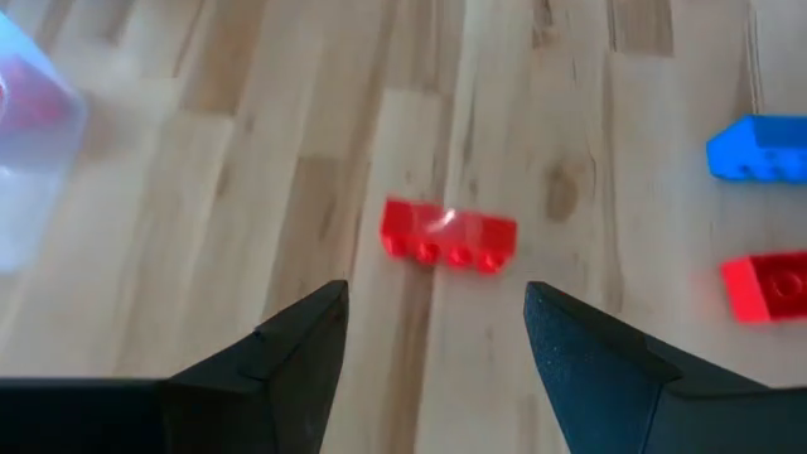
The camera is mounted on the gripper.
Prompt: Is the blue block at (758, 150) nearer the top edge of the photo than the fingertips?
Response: Yes.

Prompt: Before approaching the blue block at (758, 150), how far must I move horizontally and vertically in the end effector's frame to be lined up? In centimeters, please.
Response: Right: 16.3 cm and up: 2.4 cm.

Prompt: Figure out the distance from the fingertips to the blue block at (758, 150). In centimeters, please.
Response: 19.5 cm.

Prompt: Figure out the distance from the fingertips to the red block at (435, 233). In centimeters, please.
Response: 8.3 cm.

